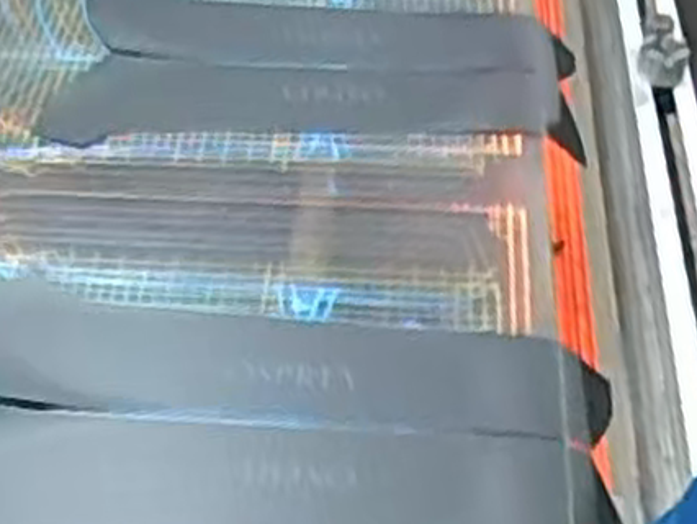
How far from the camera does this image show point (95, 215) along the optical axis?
38.82 inches

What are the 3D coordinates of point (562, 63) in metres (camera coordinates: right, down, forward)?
(0.182, -0.170, 1.077)

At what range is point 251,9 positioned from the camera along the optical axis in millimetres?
1170

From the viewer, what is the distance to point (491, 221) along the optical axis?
950 mm

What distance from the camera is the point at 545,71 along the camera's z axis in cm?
106.7

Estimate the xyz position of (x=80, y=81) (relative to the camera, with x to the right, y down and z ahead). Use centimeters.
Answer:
(-23.9, -16.2, 111.9)

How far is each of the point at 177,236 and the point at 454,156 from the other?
227 mm

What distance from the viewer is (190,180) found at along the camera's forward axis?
3.318 feet

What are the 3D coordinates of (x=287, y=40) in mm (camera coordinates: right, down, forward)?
(-55, -199, 1128)

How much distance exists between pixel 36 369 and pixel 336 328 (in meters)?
0.208

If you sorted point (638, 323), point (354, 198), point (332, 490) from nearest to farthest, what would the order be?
point (332, 490) < point (638, 323) < point (354, 198)

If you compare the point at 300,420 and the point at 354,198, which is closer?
the point at 300,420

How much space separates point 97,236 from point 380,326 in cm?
23.7

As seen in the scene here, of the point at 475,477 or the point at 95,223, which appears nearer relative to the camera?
the point at 475,477

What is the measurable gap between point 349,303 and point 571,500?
0.685ft

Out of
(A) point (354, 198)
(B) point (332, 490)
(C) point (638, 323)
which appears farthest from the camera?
(A) point (354, 198)

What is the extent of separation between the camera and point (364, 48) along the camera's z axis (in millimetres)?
1105

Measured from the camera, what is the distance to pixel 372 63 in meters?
1.090

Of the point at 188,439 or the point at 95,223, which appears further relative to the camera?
the point at 95,223

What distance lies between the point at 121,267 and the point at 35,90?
0.826ft

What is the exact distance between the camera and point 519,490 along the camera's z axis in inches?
32.03

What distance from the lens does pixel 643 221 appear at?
961mm

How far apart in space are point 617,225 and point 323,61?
29.7 centimetres
